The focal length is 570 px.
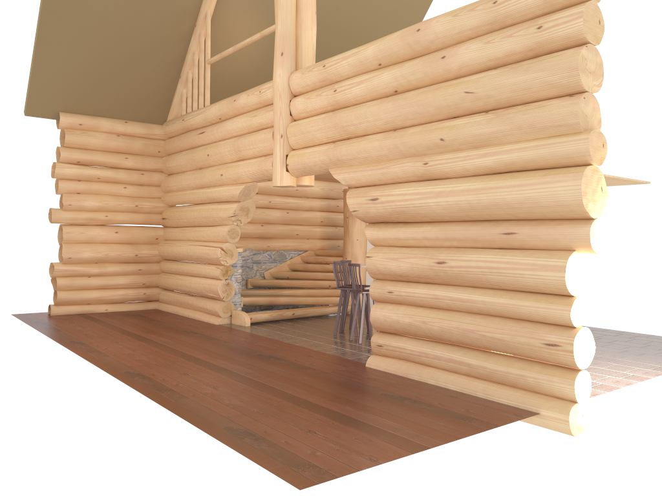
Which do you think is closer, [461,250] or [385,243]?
[461,250]

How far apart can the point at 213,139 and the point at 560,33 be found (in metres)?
7.67

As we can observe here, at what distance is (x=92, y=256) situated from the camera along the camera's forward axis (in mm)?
12706

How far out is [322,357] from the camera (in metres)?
8.31

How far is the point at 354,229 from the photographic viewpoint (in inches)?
522

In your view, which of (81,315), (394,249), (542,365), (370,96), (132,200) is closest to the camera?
(542,365)

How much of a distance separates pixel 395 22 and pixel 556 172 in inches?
417

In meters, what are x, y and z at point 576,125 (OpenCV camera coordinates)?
(2.38, -1.19, 5.57)

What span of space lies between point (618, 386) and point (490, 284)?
2.15 metres

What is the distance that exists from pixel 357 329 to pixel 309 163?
310 centimetres

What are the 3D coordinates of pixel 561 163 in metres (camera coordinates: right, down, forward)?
(2.31, -0.85, 5.75)

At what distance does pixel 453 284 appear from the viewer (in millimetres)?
6813

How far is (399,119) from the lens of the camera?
747 cm

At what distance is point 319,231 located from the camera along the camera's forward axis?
562 inches

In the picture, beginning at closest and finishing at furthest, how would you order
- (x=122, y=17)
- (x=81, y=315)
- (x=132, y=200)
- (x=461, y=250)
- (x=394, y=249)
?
(x=461, y=250) → (x=394, y=249) → (x=122, y=17) → (x=81, y=315) → (x=132, y=200)

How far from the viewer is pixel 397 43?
7471 mm

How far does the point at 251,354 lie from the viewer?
8423 millimetres

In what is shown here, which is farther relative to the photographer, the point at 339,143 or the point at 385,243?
the point at 339,143

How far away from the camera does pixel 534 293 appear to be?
600 cm

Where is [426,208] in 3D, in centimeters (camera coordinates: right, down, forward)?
(116, -48, 698)

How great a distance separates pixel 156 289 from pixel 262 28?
662 centimetres

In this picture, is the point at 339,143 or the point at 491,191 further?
the point at 339,143

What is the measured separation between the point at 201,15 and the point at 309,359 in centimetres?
813
